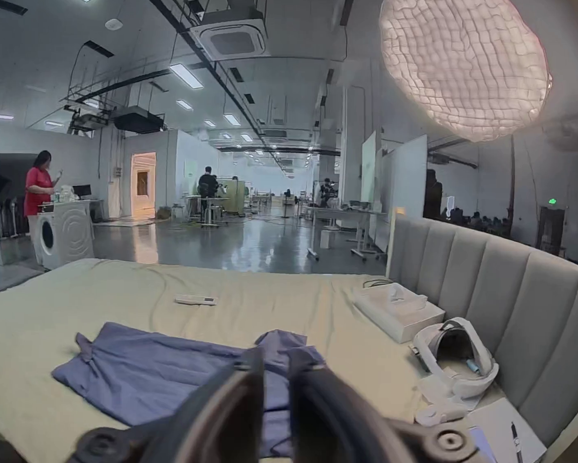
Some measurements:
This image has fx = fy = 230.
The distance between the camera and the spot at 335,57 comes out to 529.9 centimetres.
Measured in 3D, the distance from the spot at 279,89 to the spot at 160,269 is 775.2 centimetres.
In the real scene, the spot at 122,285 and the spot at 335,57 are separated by 706.4 centimetres, point to point.
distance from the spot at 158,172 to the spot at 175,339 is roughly 759.2 centimetres
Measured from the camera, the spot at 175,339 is 54.1 centimetres away.
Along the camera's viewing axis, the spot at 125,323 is 58.0 centimetres out.
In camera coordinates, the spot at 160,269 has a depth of 110.8 centimetres.
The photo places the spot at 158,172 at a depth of 665.9 centimetres.
